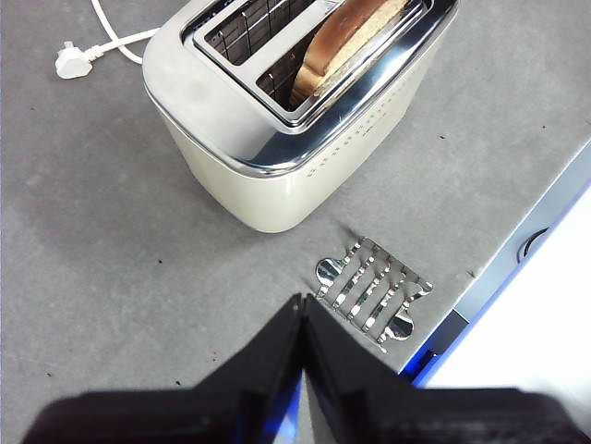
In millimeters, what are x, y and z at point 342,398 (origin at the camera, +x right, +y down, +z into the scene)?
(7, 30, 72)

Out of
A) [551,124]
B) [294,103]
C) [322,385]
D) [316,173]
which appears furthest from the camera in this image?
[551,124]

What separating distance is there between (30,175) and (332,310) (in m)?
0.36

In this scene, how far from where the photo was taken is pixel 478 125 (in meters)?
0.50

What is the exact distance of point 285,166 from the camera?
0.29m

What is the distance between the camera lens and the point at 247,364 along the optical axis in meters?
0.09

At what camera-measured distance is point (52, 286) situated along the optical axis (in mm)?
430

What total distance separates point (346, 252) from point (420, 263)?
0.265ft

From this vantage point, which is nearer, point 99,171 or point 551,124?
point 99,171

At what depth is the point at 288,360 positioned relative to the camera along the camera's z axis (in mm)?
96

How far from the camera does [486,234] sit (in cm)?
46.6

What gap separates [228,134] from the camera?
28.9 centimetres

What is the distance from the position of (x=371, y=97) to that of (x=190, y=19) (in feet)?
0.48

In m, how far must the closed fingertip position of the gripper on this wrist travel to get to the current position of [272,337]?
0.03

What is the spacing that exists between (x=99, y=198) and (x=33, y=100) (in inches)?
5.88

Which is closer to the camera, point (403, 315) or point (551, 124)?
point (403, 315)

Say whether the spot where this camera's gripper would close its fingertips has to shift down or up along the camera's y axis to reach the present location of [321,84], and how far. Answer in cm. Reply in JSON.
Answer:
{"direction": "up", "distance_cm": 12.3}

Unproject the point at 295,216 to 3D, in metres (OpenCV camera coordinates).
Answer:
(-0.006, -0.006, 0.415)

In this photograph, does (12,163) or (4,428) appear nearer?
(4,428)

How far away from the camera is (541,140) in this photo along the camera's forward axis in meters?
0.50

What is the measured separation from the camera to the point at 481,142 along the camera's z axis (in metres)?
0.50

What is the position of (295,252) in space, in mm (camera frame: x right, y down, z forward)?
(-7, 32, 451)

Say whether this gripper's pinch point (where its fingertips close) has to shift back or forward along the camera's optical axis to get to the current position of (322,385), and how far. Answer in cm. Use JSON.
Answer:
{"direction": "back", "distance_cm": 3.3}

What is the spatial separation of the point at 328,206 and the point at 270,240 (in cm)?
7.5

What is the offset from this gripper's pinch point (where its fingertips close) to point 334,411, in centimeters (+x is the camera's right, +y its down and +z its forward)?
(0.5, 0.5, -4.5)

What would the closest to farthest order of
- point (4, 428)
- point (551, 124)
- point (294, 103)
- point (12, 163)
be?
1. point (294, 103)
2. point (4, 428)
3. point (12, 163)
4. point (551, 124)

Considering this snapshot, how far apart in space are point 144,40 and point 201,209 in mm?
229
